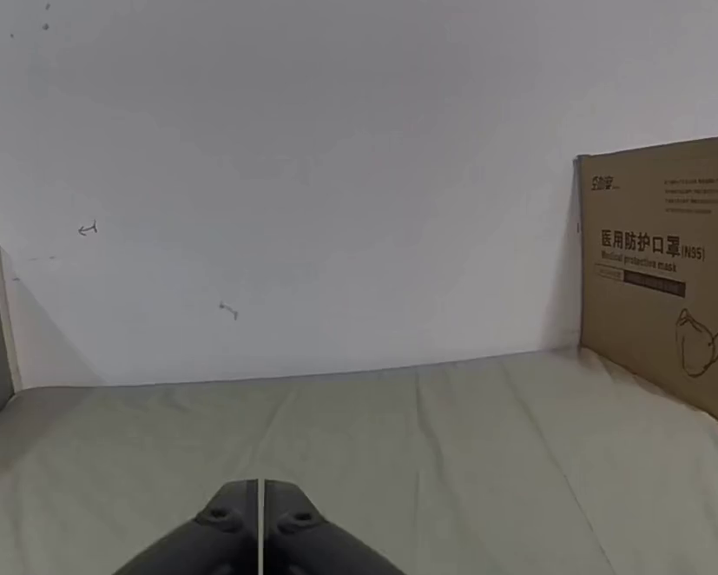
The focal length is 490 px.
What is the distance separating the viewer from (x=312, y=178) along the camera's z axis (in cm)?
112.4

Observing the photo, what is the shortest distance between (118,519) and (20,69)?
110.7 cm

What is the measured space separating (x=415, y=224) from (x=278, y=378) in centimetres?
48.9

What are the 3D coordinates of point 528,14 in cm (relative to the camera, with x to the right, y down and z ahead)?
(46.8, -69.4, 112.5)

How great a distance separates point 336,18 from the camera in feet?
3.506

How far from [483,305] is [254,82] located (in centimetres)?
77.4

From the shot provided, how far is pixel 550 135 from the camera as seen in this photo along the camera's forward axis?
118.8cm

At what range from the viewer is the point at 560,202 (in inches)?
48.11

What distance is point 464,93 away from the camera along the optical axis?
1.140 meters

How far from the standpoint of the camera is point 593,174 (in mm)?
1169

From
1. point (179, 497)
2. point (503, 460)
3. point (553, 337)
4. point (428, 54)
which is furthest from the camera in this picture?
point (553, 337)

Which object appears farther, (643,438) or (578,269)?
(578,269)

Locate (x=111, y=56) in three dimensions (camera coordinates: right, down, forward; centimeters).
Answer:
(-58.2, -56.7, 100.4)

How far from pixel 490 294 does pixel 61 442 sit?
102.5 centimetres

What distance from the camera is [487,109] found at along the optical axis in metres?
1.155

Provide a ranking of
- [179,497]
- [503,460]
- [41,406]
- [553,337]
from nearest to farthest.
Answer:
[179,497] → [503,460] → [41,406] → [553,337]

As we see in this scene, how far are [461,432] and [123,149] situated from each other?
37.73 inches

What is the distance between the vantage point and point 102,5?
38.45 inches

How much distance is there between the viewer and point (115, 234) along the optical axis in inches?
42.38

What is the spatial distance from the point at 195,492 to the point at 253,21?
101.5cm

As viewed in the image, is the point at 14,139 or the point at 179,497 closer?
the point at 179,497

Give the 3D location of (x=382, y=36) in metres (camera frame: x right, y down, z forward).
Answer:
(0.074, -0.596, 1.090)
